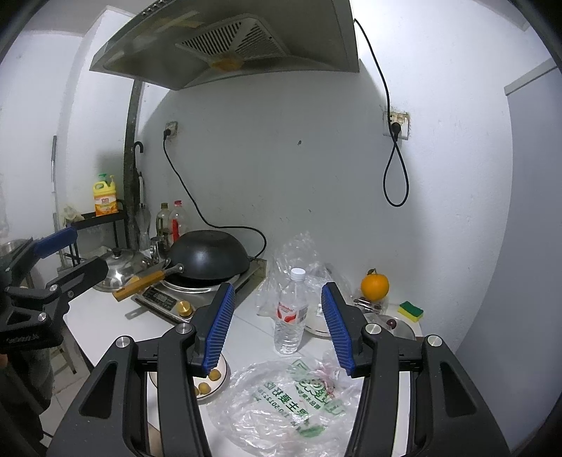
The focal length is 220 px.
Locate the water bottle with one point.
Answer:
[291, 313]

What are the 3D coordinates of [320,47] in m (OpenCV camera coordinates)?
(0.133, -0.572, 0.494)

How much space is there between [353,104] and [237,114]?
46.1cm

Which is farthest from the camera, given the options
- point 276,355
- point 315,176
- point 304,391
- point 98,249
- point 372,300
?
point 98,249

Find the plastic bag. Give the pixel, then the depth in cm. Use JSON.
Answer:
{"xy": [281, 404], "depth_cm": 33.4}

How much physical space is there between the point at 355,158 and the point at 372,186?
0.11 meters

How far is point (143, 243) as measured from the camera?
3.621 feet

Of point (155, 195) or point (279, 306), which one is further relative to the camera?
point (155, 195)

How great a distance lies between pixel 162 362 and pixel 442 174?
2.672 ft

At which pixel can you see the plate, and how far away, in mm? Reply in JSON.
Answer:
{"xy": [214, 388], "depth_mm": 329}

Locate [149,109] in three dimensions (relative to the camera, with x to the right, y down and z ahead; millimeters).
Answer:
(-763, -714, 973)

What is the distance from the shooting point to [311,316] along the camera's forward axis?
0.56 metres

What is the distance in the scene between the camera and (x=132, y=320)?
0.51 meters

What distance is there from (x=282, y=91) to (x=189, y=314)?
2.657 feet

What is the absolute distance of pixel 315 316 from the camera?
55.4cm

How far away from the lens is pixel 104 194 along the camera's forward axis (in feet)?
2.92

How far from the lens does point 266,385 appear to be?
0.38 meters

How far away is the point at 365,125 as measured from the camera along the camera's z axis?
63.0 centimetres

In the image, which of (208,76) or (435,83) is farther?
(208,76)

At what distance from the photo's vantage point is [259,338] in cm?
53.8
